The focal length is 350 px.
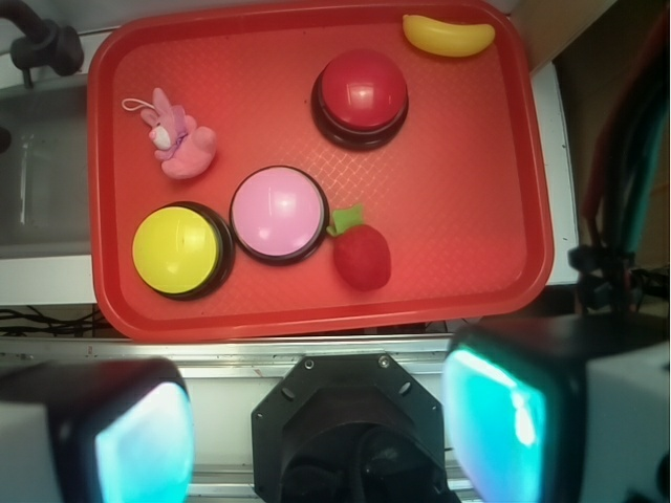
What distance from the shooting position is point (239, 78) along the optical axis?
31.9 centimetres

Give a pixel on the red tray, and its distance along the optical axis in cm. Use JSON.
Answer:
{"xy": [471, 188], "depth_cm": 32.0}

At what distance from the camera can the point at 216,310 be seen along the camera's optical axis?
0.31 meters

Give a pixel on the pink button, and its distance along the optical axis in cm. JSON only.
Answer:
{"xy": [277, 210], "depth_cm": 28.0}

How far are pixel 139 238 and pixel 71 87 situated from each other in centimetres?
19.1

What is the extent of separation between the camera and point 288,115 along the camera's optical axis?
0.32 metres

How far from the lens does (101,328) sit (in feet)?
1.04

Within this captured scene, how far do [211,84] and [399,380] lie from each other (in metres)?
0.31

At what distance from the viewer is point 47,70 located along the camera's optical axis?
0.32 m

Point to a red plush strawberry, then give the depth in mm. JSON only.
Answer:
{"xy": [362, 255], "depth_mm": 282}

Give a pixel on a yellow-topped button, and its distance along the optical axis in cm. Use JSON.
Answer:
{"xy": [177, 247], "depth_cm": 27.8}

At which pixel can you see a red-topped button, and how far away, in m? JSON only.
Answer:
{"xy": [362, 92], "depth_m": 0.287}

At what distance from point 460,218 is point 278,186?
0.17 meters

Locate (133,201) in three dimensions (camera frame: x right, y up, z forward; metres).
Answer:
(-0.170, 0.050, 0.311)

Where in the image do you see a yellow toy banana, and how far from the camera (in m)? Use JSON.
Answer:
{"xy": [449, 37], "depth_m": 0.312}

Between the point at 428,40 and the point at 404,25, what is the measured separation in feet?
0.10

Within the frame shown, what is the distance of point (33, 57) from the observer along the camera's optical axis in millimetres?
289

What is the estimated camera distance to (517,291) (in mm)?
309

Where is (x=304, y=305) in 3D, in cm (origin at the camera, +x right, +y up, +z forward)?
(-1.3, -4.4, 30.9)

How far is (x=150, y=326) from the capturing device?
0.990ft
